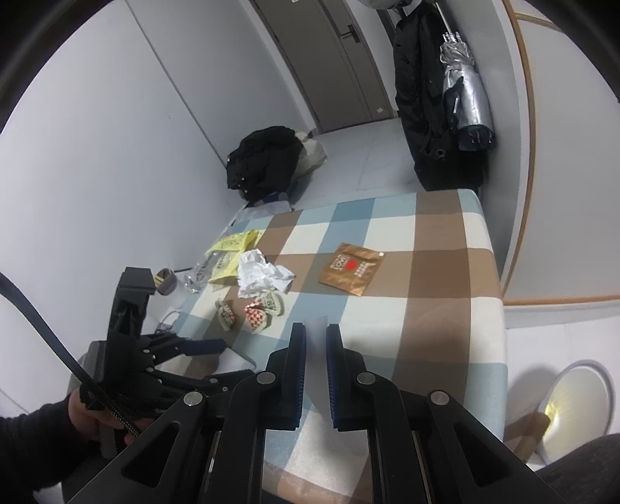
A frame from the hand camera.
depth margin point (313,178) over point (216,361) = 128.4 centimetres
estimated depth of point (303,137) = 151.8 centimetres
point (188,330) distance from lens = 31.9 centimetres
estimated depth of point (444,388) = 14.9 centimetres
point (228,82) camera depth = 126.0 centimetres
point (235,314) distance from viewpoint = 30.3 centimetres
